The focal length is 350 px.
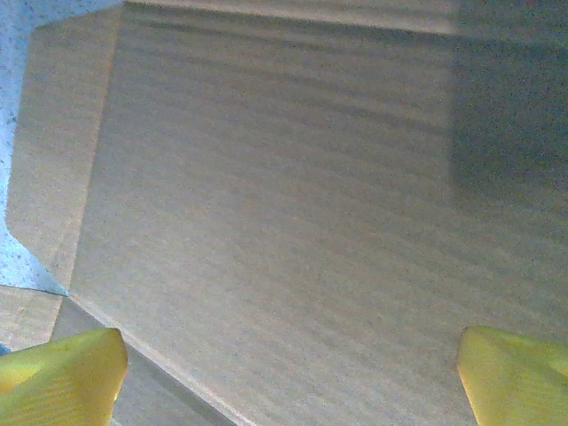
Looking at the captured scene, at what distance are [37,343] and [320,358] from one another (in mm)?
191

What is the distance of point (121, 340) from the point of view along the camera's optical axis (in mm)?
94

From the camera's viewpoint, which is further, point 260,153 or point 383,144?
point 260,153

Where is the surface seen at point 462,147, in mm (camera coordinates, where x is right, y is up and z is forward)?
(54, 21, 105)

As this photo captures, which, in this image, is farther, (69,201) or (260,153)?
(69,201)

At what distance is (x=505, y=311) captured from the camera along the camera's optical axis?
0.331ft

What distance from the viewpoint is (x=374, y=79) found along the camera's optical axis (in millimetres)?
117

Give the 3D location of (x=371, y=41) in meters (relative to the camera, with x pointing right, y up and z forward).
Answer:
(0.029, 0.059, 0.117)

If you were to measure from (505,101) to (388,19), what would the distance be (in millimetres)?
46

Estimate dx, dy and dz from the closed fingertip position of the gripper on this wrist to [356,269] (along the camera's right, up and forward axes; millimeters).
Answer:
(23, 16, 28)

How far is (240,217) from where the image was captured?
14.3 centimetres

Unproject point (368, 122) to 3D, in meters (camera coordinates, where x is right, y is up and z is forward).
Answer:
(0.028, 0.032, 0.118)

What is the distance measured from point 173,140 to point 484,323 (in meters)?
0.141

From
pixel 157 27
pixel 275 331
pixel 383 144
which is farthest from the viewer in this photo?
pixel 157 27

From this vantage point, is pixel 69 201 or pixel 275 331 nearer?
pixel 275 331

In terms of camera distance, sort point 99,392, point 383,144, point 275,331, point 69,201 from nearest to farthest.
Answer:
point 99,392 → point 383,144 → point 275,331 → point 69,201

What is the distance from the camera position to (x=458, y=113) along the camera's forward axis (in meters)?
0.106

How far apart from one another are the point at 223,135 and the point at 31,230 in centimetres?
15.7

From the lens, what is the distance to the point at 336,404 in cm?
12.6

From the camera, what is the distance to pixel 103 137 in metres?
0.182

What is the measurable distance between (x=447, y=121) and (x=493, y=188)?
0.081ft

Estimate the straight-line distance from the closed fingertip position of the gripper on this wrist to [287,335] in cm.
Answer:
4.3

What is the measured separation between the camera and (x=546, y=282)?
96mm

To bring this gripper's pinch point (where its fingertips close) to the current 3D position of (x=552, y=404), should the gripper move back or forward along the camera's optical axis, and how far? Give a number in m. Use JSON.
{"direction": "back", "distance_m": 0.031}

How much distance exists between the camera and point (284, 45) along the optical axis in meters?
0.132

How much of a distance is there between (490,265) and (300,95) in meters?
0.086

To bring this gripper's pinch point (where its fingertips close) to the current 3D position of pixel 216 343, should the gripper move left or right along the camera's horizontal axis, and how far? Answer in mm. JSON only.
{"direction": "left", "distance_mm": 31}
